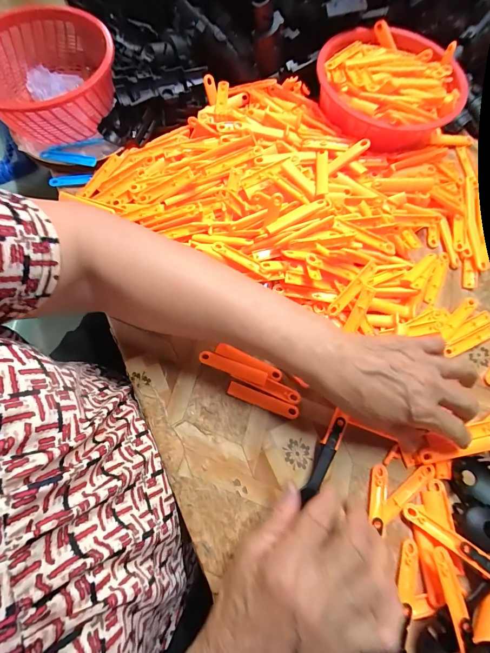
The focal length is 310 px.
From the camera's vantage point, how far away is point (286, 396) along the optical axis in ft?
1.067

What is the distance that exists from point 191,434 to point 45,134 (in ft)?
1.341

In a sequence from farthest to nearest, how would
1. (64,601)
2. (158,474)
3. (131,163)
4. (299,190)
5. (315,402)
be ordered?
(131,163)
(299,190)
(315,402)
(158,474)
(64,601)

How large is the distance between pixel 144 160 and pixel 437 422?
44.1 cm

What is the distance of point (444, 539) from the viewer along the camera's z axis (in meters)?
0.276

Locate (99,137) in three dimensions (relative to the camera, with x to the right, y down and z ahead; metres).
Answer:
(-0.196, -0.256, 0.422)

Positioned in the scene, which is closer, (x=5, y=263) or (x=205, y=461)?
(x=5, y=263)

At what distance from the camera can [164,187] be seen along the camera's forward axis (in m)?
0.396

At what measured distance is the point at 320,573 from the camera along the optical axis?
0.211m

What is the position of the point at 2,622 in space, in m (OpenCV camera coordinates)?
(-0.107, 0.132, 0.139)

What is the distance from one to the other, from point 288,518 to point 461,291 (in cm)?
33.1

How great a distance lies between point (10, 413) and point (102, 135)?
399mm

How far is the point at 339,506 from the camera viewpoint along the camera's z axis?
0.257 meters

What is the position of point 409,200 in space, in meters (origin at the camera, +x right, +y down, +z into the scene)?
(0.206, -0.157, 0.391)

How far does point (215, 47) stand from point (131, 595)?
56.3 cm

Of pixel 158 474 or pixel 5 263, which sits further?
pixel 158 474

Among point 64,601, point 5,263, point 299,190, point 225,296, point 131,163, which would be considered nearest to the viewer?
point 64,601

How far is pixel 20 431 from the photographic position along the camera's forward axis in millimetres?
176

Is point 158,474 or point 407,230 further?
point 407,230

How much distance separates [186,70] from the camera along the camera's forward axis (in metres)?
0.410

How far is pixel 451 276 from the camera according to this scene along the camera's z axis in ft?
1.273

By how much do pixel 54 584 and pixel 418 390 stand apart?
0.868 ft

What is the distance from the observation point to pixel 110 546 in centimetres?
20.0
